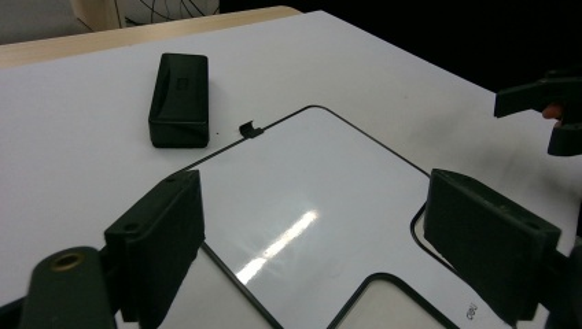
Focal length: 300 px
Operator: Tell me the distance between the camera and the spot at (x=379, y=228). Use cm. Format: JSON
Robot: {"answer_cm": 23.8}
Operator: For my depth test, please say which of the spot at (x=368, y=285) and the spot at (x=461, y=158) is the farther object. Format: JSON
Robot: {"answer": "spot at (x=461, y=158)"}
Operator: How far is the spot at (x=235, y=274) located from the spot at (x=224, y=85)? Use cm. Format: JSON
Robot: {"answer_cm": 23.2}
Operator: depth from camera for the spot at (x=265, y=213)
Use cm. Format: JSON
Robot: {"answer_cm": 22.8}
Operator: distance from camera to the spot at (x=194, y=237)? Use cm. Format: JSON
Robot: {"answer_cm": 8.7}
